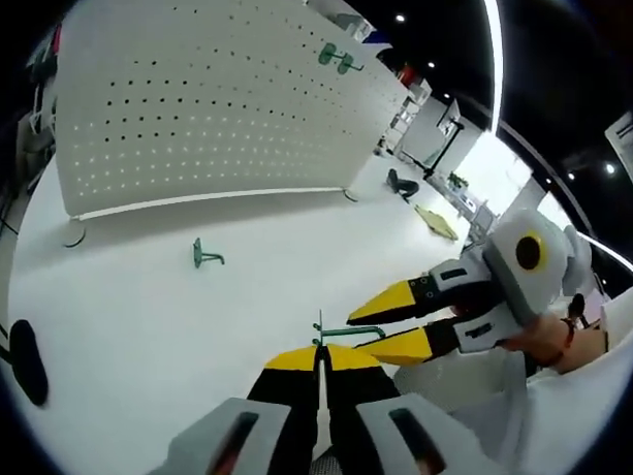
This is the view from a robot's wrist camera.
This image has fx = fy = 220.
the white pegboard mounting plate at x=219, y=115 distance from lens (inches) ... 10.4
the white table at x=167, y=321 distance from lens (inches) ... 7.5
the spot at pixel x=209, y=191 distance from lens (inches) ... 14.1
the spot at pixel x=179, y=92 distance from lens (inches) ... 7.7
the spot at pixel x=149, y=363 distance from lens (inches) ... 5.7
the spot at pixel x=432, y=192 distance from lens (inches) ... 60.6
